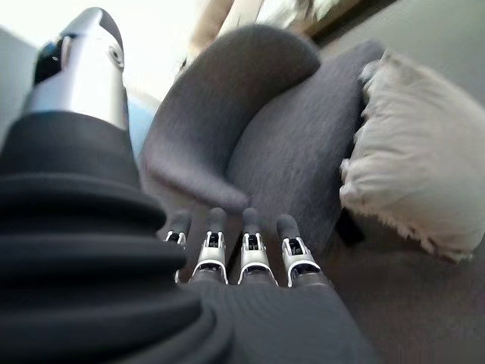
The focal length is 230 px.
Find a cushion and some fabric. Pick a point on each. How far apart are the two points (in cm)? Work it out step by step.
Cushion: at (413, 172), depth ≈ 48.8 cm
Fabric: at (255, 62), depth ≈ 94.0 cm
Gap across the image ≈ 50.3 cm
Depth gap = 94.0 - 48.8 = 45.2 cm
Distance = √(gap across the image² + depth gap²) = √(50.3² + 45.2²) = 67.6 cm
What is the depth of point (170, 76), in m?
2.215
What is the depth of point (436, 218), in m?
0.533
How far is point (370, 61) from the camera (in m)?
0.673
